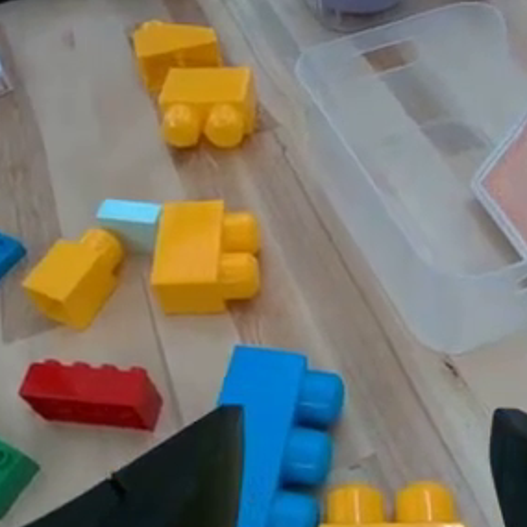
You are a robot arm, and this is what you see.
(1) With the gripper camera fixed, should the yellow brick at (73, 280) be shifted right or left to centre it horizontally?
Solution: Right
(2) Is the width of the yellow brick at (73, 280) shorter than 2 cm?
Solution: No
